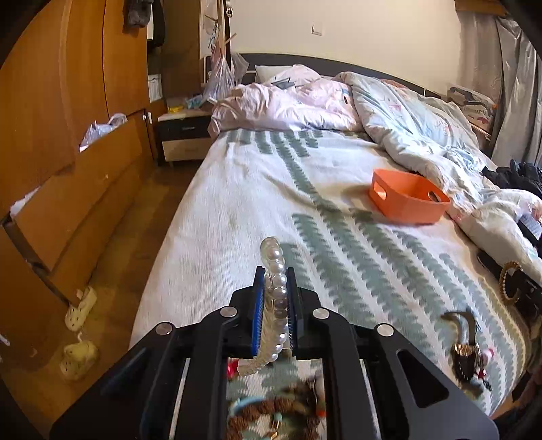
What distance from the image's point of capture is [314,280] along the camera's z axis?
30.4 cm

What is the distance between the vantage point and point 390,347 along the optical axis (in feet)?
0.167

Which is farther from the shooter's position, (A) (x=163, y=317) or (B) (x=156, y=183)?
(B) (x=156, y=183)

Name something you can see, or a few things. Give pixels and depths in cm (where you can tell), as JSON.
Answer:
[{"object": "rumpled duvet", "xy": [406, 114], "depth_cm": 92.6}, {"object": "patterned bedspread", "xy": [244, 189], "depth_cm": 47.3}, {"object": "white pearl bracelet", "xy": [275, 267]}, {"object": "orange bin", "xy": [408, 196]}]

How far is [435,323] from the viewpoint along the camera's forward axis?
21.2 centimetres

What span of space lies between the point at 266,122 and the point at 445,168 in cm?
71.5

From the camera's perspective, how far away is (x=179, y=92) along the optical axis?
1.375 m

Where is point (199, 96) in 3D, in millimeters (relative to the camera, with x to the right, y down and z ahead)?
(-555, -952, 1330)

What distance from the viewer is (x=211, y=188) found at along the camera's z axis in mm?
489

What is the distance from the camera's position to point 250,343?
62mm

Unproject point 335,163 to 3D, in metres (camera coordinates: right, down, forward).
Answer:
(0.201, -0.180, 0.623)

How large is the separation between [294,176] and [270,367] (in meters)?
0.457

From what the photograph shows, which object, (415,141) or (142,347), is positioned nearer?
(142,347)

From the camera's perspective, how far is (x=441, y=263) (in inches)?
11.66

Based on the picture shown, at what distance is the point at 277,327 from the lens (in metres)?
0.105

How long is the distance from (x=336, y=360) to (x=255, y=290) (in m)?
0.050

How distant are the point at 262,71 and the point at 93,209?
4.275 ft

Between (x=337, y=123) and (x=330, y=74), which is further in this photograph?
(x=330, y=74)
